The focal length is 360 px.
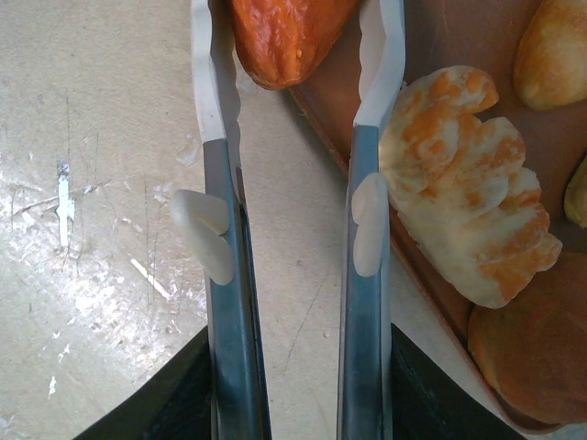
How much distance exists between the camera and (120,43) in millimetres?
157

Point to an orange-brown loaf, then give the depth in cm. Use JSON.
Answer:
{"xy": [283, 32], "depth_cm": 11.2}

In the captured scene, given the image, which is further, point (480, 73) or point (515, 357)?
point (515, 357)

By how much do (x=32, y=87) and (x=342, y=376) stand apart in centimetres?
17.1

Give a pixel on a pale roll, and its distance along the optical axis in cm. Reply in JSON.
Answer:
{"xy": [459, 183], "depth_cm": 14.7}

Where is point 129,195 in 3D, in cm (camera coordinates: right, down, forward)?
(-7.6, -1.0, 16.7)

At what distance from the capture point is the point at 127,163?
0.17 m

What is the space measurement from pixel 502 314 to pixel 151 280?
179 millimetres

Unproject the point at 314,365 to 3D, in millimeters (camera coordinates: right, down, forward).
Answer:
(11, 81, 197)

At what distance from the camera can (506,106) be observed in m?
0.20

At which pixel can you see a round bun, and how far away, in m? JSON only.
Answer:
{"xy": [537, 339], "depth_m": 0.173}

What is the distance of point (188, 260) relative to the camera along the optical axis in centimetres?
17.6

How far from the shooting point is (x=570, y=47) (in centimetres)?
16.6

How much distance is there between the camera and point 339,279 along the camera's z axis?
0.19 metres

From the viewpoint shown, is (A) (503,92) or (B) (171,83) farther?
(A) (503,92)

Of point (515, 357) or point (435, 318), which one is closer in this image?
point (515, 357)

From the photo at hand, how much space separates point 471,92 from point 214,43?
0.340 feet

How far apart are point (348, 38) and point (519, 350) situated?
175 millimetres

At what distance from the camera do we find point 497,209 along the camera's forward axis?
0.503ft

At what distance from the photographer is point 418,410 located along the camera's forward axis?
66mm
